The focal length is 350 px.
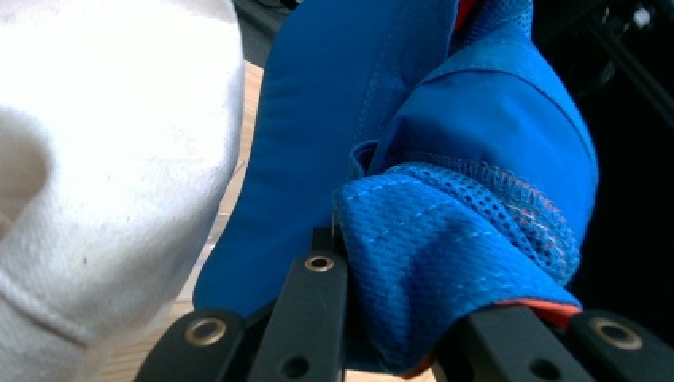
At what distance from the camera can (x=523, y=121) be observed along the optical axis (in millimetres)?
86

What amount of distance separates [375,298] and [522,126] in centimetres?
5.6

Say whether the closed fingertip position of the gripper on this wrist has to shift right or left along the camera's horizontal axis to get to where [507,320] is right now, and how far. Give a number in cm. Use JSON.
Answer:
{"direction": "right", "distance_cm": 1.8}

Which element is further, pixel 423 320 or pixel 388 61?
pixel 388 61

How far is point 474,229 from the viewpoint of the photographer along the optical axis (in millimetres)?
70

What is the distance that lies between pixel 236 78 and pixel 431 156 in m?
0.092

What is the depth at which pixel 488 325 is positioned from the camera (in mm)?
54

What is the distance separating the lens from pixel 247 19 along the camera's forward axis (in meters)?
1.643

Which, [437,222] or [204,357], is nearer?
[204,357]

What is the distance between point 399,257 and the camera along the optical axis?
0.233ft

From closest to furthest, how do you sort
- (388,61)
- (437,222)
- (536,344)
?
1. (536,344)
2. (437,222)
3. (388,61)

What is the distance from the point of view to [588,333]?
0.055m

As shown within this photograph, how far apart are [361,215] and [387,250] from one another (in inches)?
0.41

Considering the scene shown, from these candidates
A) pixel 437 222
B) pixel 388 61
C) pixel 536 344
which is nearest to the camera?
pixel 536 344

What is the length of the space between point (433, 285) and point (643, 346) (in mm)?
32

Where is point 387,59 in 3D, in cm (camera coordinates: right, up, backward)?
(2.1, 5.6, -14.6)

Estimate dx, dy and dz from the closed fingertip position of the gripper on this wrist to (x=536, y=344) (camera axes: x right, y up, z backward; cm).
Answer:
(2.0, -1.5, 6.3)

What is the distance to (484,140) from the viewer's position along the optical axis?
0.084 meters

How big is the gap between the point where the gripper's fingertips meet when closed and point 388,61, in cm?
7.2

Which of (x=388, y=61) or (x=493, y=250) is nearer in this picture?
(x=493, y=250)

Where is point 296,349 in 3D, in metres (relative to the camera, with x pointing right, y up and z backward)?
(-0.006, -0.023, -0.051)

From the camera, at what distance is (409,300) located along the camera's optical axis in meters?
0.066

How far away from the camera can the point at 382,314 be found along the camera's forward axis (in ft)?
0.218

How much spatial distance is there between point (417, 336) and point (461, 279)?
0.013 m

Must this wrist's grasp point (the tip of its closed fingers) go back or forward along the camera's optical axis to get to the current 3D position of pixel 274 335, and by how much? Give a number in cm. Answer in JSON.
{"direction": "back", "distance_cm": 6.0}

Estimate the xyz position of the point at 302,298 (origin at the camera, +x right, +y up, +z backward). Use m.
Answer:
(-0.006, -0.019, -0.062)
